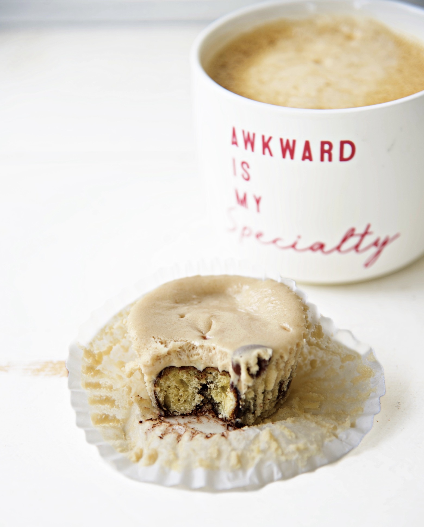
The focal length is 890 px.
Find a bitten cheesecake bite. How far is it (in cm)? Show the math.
Pixel: (218, 346)
Endpoints: (133, 348), (304, 341)
Apparent size = sqrt((304 - 133)**2 + (348 - 341)**2) = 171 px
True size ~ 5.9 cm
Depth = focal length * true size / apparent size = 890 * 5.9 / 171 = 30.7 cm
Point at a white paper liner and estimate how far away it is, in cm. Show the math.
Pixel: (200, 473)
Endpoints: (66, 365), (372, 418)
Apparent size = sqrt((372 - 66)**2 + (418 - 365)**2) = 311 px
True size ~ 10.4 cm
Depth = focal length * true size / apparent size = 890 * 10.4 / 311 = 29.8 cm
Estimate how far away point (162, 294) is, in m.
0.325
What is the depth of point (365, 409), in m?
0.304
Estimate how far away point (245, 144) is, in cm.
33.5
